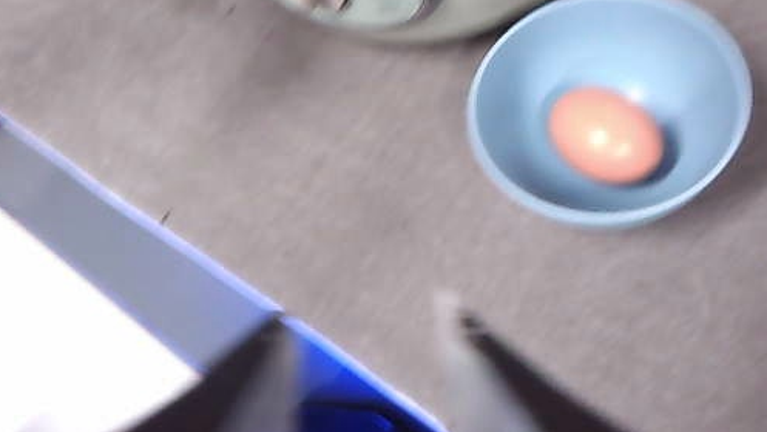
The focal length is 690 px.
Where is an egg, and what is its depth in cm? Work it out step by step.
Location: (601, 131)
Edge pixels: (552, 106), (657, 166)
Apparent size = √((657 − 552)² + (166 − 106)²) = 121 px
Physical size ≈ 5.7 cm
Depth = focal length × physical size ÷ apparent size = 690 × 5.7 ÷ 121 = 32.5 cm
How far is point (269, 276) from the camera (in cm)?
39.9
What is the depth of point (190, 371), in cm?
39.8
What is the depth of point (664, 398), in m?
0.313
